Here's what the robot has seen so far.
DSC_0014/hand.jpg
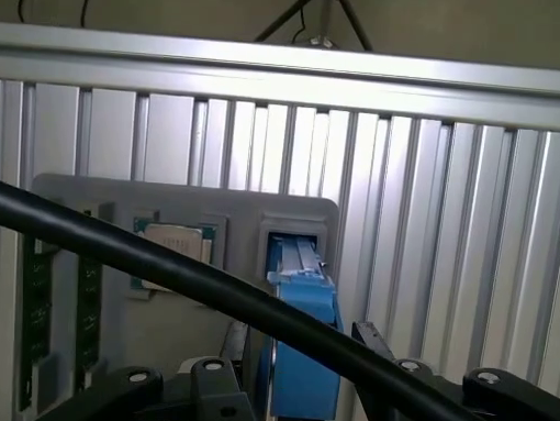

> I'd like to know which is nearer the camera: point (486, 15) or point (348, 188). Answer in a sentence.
Of point (348, 188) and point (486, 15), the one nearer the lens is point (348, 188).
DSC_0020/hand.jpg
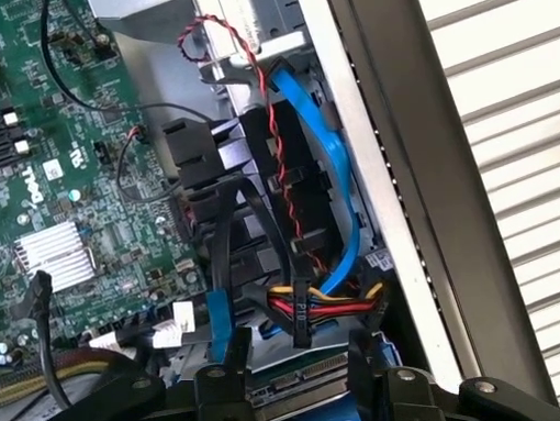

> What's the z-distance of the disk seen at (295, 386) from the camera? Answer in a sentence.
Relative to the camera, the disk seen at (295, 386) sits at a depth of 185 mm.
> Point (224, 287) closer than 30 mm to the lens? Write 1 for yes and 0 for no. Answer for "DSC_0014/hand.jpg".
0
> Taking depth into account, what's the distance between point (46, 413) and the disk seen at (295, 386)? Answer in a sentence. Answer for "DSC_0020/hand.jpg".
A straight line from point (46, 413) to the disk seen at (295, 386) would be 161 mm long.
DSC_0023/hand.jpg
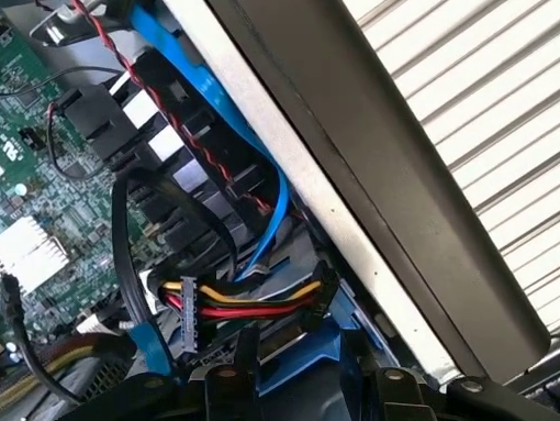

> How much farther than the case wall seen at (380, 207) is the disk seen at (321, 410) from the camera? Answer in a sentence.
The difference in camera distance, the disk seen at (321, 410) minus the case wall seen at (380, 207), is 62 mm.
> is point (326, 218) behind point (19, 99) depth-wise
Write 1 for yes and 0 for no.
0
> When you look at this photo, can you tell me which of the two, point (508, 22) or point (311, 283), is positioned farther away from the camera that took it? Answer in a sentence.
Between point (311, 283) and point (508, 22), the one that lies farther from the camera is point (508, 22).
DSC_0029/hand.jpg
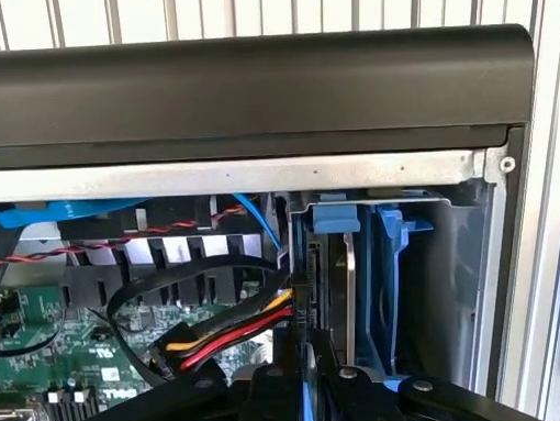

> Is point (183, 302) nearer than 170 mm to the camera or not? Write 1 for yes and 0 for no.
0
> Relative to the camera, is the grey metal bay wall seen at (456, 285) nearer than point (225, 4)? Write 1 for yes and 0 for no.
1
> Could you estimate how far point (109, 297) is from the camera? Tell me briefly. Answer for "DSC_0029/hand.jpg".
The distance between the lens and point (109, 297) is 233 mm.
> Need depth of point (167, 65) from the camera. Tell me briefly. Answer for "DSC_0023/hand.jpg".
The distance from the camera to point (167, 65) is 205 mm.
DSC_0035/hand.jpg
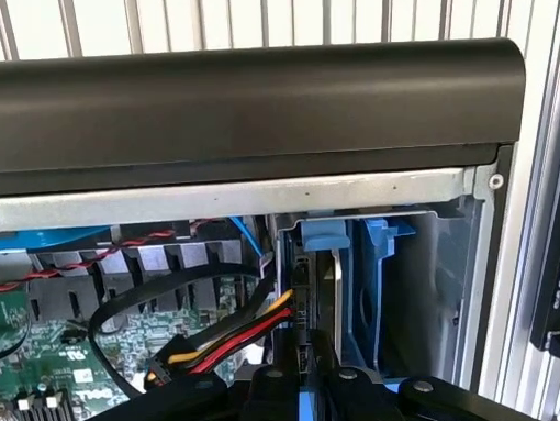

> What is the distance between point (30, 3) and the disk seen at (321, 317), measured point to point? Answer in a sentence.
distance from point (30, 3) to the disk seen at (321, 317) is roughly 257 mm
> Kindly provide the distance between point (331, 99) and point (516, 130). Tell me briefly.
Straight-line distance, point (331, 99) to point (516, 130): 58 mm.
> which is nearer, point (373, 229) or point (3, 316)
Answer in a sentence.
The nearer to the camera, of point (373, 229) and point (3, 316), is point (373, 229).
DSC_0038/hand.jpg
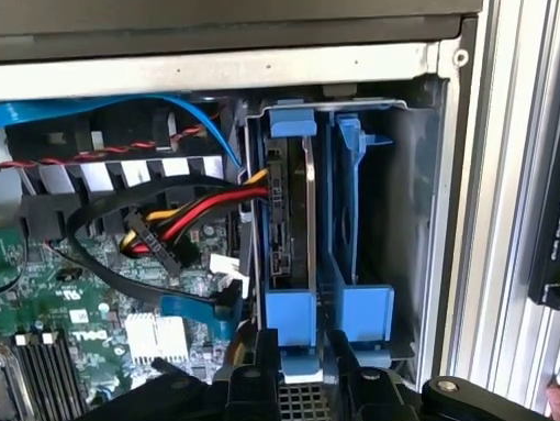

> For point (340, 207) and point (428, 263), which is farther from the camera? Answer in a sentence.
Comparing point (340, 207) with point (428, 263), the object at greater depth is point (340, 207).
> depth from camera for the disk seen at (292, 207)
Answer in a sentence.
The image puts the disk seen at (292, 207) at a depth of 171 mm.
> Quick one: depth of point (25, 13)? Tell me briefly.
Measured from the camera, point (25, 13) is 126 mm away.
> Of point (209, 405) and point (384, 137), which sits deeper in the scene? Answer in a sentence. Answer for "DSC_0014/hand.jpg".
Of point (209, 405) and point (384, 137), the one with the larger depth is point (384, 137).
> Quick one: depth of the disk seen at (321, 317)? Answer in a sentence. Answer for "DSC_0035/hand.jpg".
The camera depth at the disk seen at (321, 317) is 170 mm.
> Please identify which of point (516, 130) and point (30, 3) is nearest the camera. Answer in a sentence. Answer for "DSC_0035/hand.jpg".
Of point (30, 3) and point (516, 130), the one nearer the lens is point (516, 130).
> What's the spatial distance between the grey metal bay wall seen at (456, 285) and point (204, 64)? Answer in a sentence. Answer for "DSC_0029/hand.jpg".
The distance separating the grey metal bay wall seen at (456, 285) and point (204, 64) is roughly 137 mm.
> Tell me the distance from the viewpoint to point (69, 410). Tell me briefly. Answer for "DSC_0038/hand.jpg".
Measured from the camera, point (69, 410) is 355 mm away.
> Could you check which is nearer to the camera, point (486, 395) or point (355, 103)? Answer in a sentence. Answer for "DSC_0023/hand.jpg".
Looking at point (486, 395) and point (355, 103), the camera sits closer to point (486, 395).
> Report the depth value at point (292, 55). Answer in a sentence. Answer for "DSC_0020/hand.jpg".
From where the picture was taken, point (292, 55) is about 198 mm away.
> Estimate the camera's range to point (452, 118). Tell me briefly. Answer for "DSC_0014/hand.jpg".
Point (452, 118) has a depth from the camera of 278 mm.
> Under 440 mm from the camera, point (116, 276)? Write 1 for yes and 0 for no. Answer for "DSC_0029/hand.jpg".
1
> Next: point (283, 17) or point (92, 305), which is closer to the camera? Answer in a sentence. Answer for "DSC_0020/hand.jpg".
Between point (283, 17) and point (92, 305), the one closer to the camera is point (283, 17).
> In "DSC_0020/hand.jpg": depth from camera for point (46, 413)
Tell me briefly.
The camera depth at point (46, 413) is 243 mm.
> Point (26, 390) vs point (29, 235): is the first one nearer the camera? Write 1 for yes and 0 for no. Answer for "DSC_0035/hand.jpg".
0
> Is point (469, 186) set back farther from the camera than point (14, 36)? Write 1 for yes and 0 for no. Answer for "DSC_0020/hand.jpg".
0
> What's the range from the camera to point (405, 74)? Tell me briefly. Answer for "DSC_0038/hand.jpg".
Looking through the camera, point (405, 74) is about 139 mm away.
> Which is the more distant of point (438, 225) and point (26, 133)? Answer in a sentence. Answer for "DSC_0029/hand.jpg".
From the camera's viewpoint, the farther of point (438, 225) and point (26, 133) is point (438, 225).
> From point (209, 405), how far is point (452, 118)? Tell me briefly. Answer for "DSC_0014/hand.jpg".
Going straight from point (209, 405) to point (452, 118) covers 250 mm.
